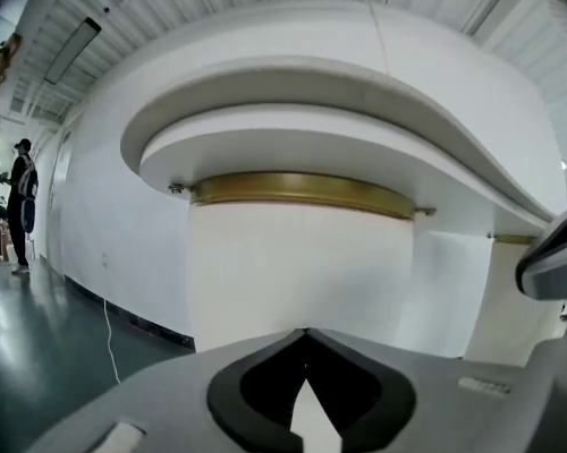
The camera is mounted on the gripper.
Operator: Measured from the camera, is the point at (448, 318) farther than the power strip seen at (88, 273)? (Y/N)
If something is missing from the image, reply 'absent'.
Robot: absent
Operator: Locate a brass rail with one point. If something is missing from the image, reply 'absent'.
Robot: (302, 190)
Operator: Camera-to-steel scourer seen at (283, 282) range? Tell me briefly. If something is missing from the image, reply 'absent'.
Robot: absent
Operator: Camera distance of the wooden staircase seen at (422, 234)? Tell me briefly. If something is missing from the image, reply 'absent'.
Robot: absent
